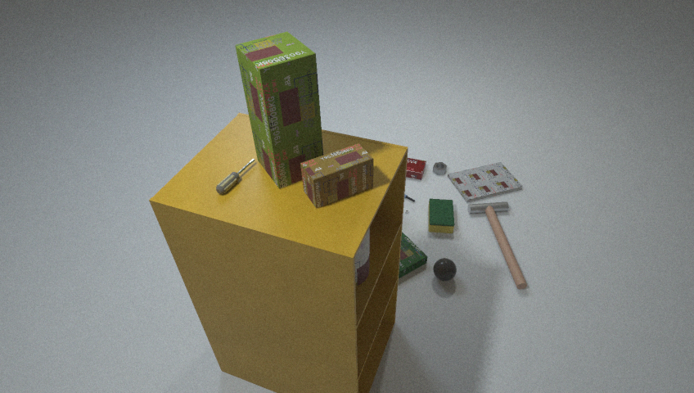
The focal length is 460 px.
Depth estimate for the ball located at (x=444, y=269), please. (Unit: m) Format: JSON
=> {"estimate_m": 1.118}
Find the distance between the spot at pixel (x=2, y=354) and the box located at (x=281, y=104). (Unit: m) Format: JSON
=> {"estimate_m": 0.945}
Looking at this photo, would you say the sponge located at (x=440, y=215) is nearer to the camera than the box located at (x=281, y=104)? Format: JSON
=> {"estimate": false}
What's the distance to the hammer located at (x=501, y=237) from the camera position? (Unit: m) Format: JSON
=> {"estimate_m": 1.226}
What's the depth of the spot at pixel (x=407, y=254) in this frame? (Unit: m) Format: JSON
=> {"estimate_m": 1.188}
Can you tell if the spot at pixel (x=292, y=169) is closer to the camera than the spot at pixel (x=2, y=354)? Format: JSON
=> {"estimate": true}
